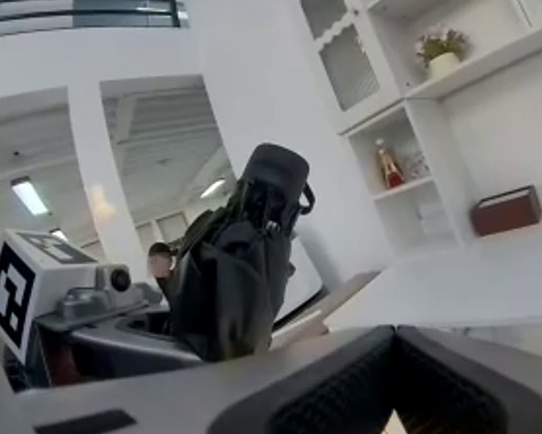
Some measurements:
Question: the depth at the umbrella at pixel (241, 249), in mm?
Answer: 169 mm

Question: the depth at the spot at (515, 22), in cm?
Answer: 56.0 cm

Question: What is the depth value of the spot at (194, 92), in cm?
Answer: 270.7 cm

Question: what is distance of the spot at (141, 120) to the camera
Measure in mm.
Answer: 2939 mm

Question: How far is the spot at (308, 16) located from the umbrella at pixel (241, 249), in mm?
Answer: 1098 mm

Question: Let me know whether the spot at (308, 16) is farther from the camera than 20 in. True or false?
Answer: true

